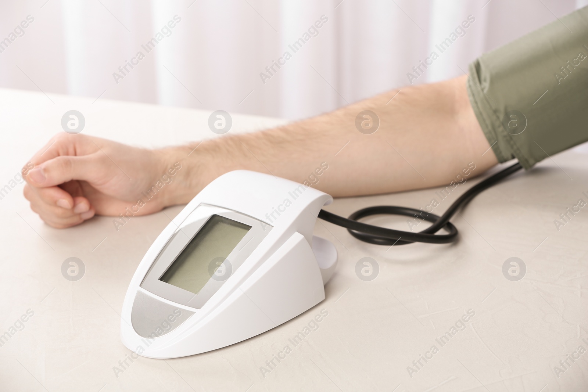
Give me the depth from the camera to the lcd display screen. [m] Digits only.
0.403
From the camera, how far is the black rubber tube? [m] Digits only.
0.441
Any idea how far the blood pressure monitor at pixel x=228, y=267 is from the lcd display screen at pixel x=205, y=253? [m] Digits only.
0.023
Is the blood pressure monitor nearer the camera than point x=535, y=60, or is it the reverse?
blood pressure monitor
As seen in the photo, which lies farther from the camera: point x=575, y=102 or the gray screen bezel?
point x=575, y=102
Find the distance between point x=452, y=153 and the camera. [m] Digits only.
0.547
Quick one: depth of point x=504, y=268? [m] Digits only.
0.434
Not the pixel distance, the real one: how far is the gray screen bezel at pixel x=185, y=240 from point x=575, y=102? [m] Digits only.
0.306
